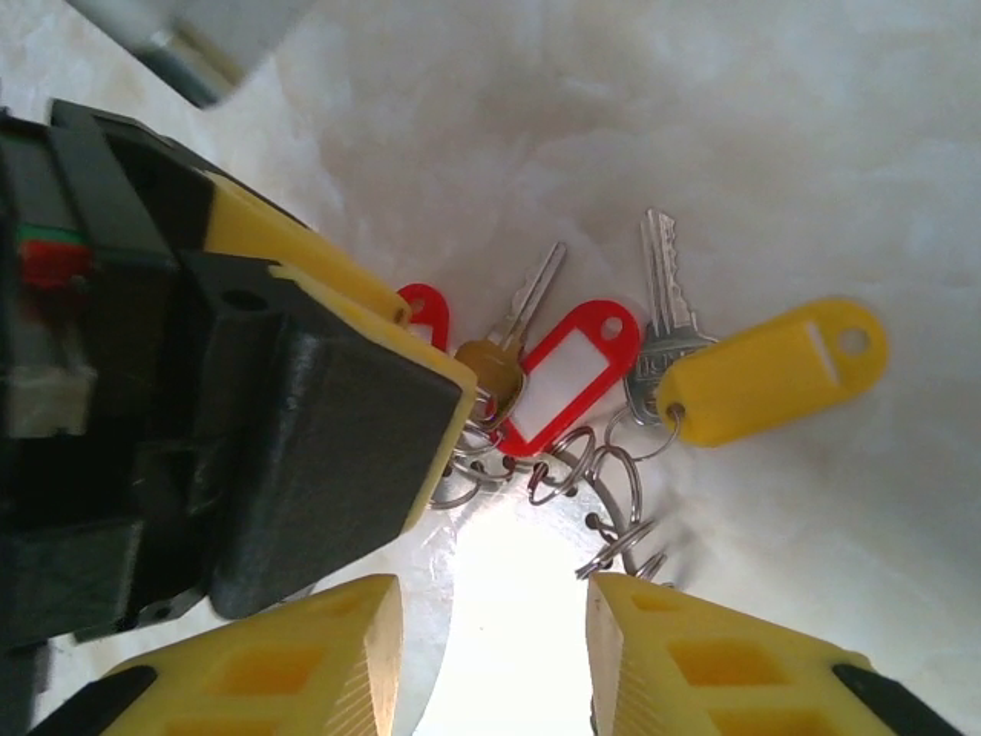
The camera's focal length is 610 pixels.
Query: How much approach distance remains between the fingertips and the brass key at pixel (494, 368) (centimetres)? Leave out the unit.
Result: 7.4
